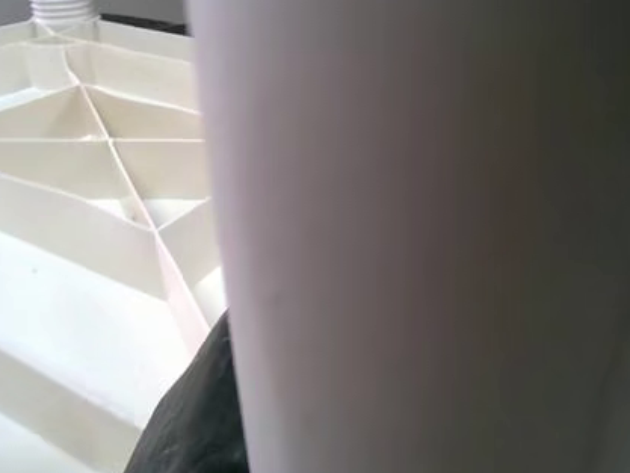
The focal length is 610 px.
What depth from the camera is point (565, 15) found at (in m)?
0.04

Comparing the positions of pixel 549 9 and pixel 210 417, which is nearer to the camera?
pixel 549 9

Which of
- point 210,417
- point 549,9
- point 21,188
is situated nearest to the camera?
point 549,9

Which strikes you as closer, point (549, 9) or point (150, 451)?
point (549, 9)

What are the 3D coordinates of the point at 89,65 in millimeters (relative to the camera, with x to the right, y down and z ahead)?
(-159, -122, 449)

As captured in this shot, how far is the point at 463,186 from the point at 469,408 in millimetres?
21

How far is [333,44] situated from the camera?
4.9 cm

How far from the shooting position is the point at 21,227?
0.27 metres

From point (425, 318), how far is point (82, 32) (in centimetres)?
48.1

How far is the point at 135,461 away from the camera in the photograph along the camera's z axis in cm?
6.6

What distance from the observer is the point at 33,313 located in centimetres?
22.0

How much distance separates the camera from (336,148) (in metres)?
0.05

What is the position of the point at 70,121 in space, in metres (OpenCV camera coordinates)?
(-0.139, -0.066, 0.361)

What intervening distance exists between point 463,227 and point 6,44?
0.48 meters

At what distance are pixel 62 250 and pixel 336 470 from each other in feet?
0.72

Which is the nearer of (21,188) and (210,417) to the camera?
(210,417)

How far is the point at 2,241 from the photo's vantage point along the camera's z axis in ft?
0.87

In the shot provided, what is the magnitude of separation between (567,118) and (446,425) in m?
0.03

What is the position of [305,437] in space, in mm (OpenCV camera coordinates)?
(-1, 20, 62)

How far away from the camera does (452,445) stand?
5.6 centimetres

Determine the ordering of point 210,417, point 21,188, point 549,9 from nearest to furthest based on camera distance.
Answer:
point 549,9, point 210,417, point 21,188

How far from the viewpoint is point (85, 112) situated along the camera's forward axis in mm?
372
